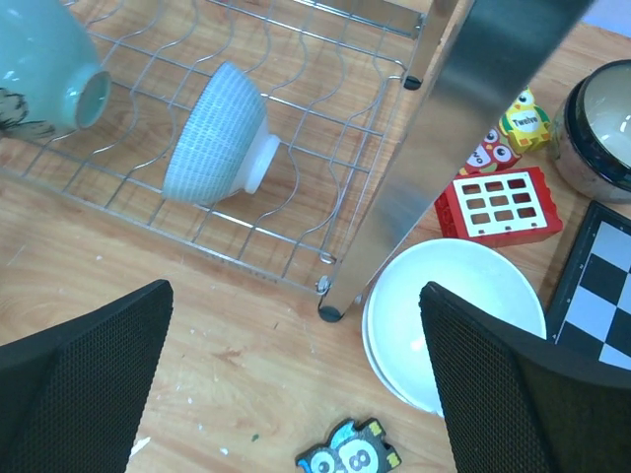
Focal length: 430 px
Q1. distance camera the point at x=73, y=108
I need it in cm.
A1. roughly 31.1 cm

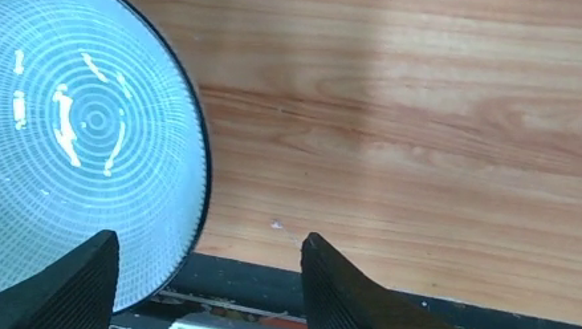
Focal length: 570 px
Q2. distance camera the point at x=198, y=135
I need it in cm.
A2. roughly 15.1 cm

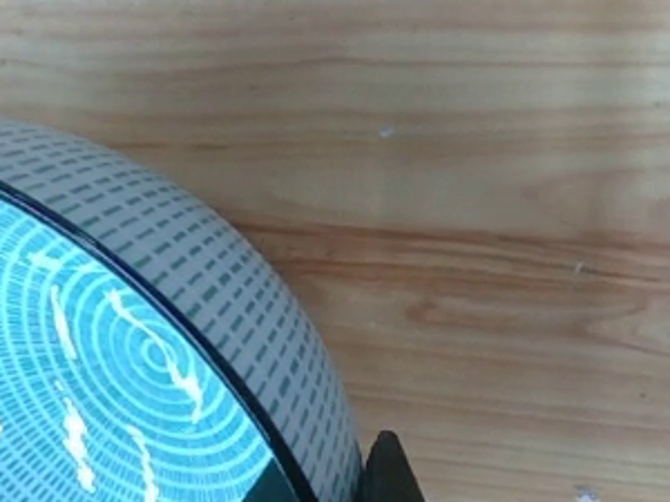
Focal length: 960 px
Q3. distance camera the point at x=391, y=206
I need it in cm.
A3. roughly 16.5 cm

